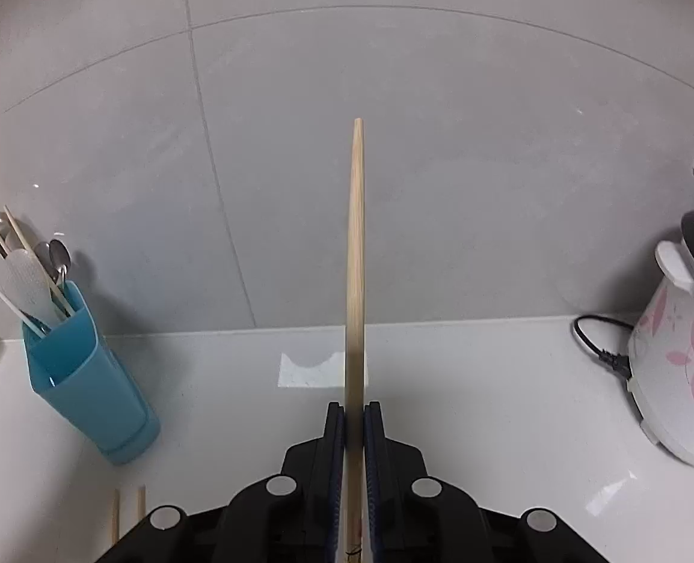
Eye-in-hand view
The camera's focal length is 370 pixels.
Tell me how far into the scene the point at x=185, y=425 sits, measured from the camera. Roughly is fine. Use a full sentence.
The point at x=185, y=425 is at a depth of 34 centimetres.

Find the distance between the point at x=317, y=159 and the point at x=37, y=318. Roughly is fine. Use a full sentence.
The distance from the point at x=317, y=159 to the point at x=37, y=318 is 34 centimetres.

I need to know which of the point at x=113, y=314 and the point at x=317, y=159 is farther from the camera. Use a full sentence.
Between the point at x=113, y=314 and the point at x=317, y=159, the one lying at greater depth is the point at x=113, y=314.

Quick one: depth of the point at x=334, y=129? Roughly is fine. Use a full sentence.
Seen from the camera, the point at x=334, y=129 lies at a depth of 29 centimetres.

I'd like to know the distance between the point at x=424, y=120 and the point at x=281, y=181. Roughly is fine. Use a full sentence.
The point at x=424, y=120 and the point at x=281, y=181 sit about 14 centimetres from each other.

